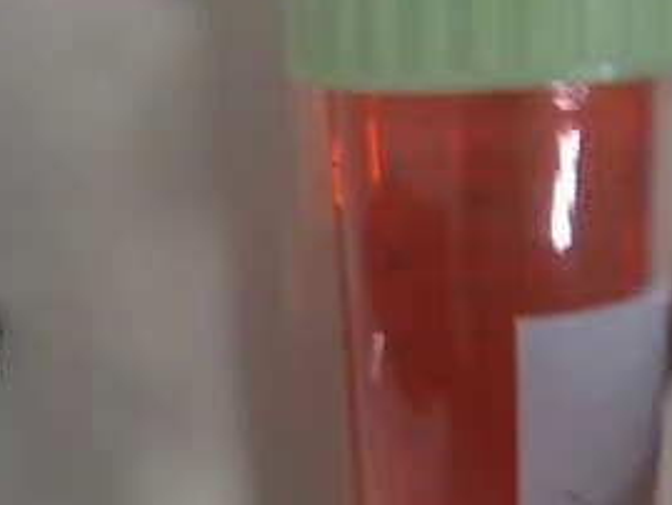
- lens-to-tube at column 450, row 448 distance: 3.3 in.
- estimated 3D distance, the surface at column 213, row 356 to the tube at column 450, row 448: 1.4 in.
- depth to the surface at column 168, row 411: 4.4 in.
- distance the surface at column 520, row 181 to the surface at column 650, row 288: 0.7 in.
